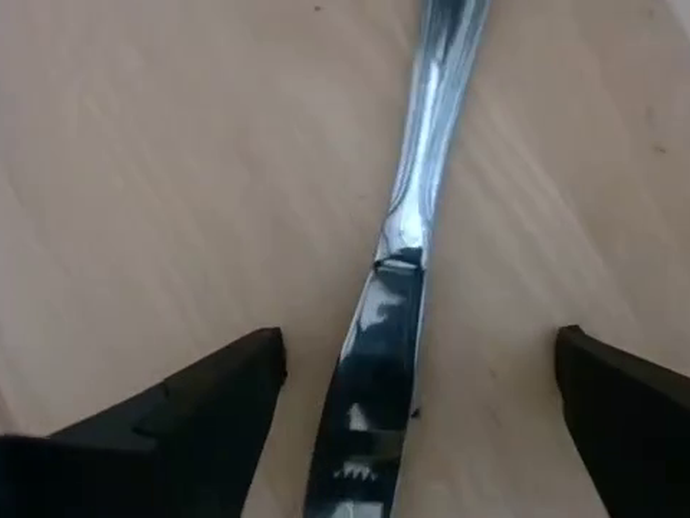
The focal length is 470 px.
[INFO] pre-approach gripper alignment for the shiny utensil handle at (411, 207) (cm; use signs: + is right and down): (0, -3)
